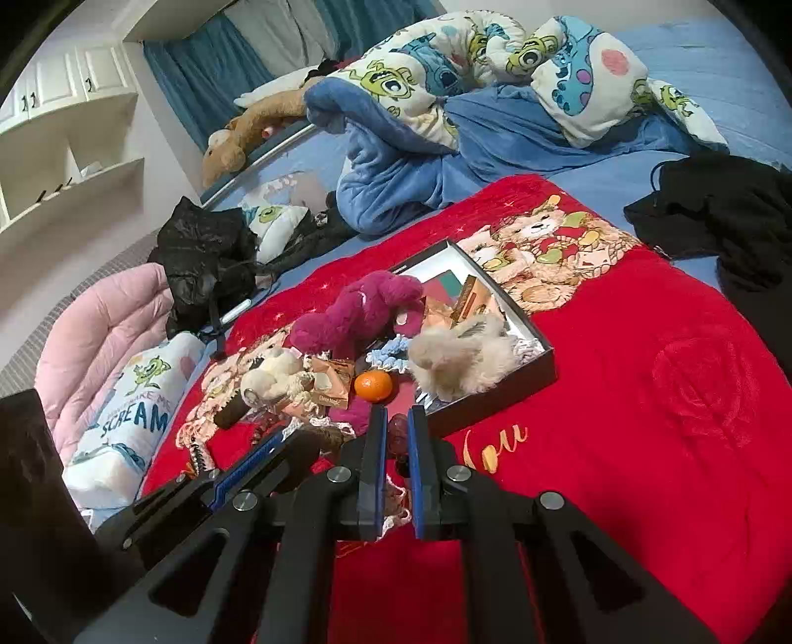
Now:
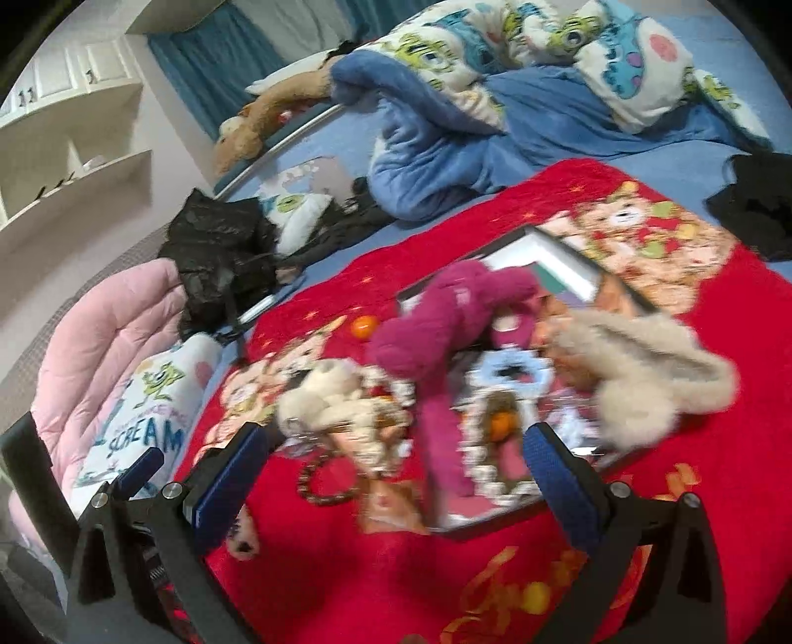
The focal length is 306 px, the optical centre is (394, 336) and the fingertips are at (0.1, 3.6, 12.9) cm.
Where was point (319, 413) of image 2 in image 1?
[269, 387]
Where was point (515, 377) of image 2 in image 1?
[402, 358]
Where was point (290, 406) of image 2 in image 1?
[248, 381]
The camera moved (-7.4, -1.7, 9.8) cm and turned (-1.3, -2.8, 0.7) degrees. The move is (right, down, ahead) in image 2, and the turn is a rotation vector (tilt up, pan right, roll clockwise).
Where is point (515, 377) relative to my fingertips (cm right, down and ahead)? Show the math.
Same point in image 1: (402, 358)
Lens distortion: too large to triangulate
Depth by eye ≈ 23.1 cm
Right of the camera ≈ 9.7 cm
Down from the camera ≈ 3.4 cm
From the fingertips = (right, down, depth) − fingertips = (9.7, 3.4, 23.1) − (0.1, 3.6, 12.9) = (9.6, -0.2, 10.2) cm
Would closing now pinch that exact spot? no
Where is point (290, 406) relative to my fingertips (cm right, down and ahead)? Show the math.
Same point in image 1: (248, 381)
Lens distortion: small
Corrected for the turn = (248, 381) rotated by (1.3, 2.8, -0.7) degrees = (267, 375)
Parallax in y = 375 − 406 = -31 px
Pixels from centre = 375 − 336 = 39 px
Depth = (focal length × move down − pixels from centre × move ahead) / parallax = (306 × (-1.7) − 39 × 9.8) / (-31) = (-520.2 − 382.2) / (-31) = -902.4 / (-31) = 29.1 cm
Right of the camera ≈ -10.5 cm
Down from the camera ≈ 7.2 cm
From the fingertips = (right, down, depth) − fingertips = (-10.5, 7.2, 29.1) − (0.1, 3.6, 12.9) = (-10.6, 3.6, 16.2) cm
Would closing now pinch that exact spot? no
